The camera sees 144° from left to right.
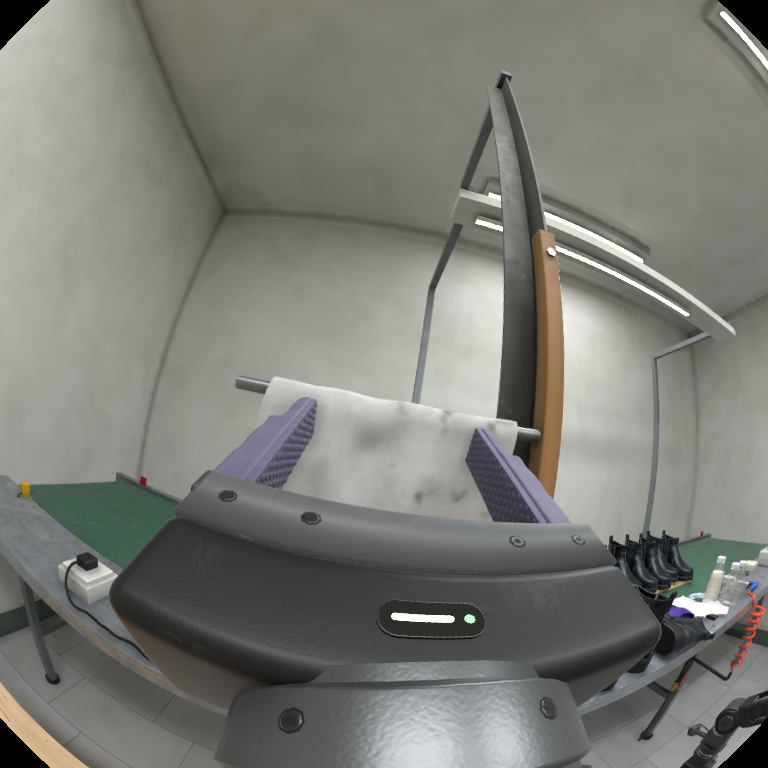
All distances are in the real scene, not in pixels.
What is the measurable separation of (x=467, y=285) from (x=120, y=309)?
205.3 cm

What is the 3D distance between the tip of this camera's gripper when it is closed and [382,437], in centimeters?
1.6

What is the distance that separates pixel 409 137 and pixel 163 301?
5.548 ft

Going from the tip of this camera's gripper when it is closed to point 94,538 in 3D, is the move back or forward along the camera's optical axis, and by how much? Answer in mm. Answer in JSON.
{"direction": "forward", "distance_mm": 300}

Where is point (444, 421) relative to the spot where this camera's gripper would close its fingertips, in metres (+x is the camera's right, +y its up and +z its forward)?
(0.034, 0.004, 0.017)

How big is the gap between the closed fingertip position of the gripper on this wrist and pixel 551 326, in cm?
15.8

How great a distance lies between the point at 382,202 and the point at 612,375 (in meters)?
2.002

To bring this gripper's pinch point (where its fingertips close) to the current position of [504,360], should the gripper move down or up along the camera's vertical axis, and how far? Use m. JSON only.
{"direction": "up", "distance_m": 0.051}

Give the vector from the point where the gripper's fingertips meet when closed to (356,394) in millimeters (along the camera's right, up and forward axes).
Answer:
(-25, 22, 23)

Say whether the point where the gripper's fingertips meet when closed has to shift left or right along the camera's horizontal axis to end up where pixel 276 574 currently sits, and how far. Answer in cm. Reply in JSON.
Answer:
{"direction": "left", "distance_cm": 2.5}

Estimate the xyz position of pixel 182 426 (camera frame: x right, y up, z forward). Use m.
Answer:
(-1.203, -0.254, 1.546)

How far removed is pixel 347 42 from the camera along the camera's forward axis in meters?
0.686

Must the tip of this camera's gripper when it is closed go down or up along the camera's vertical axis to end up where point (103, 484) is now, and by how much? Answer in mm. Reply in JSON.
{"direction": "down", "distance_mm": 399}

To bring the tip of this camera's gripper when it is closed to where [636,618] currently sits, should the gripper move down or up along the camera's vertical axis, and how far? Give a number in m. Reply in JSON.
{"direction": "down", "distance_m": 0.020}

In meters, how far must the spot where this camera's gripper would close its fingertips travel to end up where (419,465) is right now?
0.029

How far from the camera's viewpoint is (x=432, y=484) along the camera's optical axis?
190mm

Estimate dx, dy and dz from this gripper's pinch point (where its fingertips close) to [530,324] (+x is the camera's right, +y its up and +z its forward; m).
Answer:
(0.143, 0.090, 0.101)

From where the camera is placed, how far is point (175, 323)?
1.676 meters

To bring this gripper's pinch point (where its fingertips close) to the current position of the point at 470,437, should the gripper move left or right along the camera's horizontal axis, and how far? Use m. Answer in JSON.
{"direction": "right", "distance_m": 0.052}

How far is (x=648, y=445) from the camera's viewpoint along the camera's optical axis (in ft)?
5.628
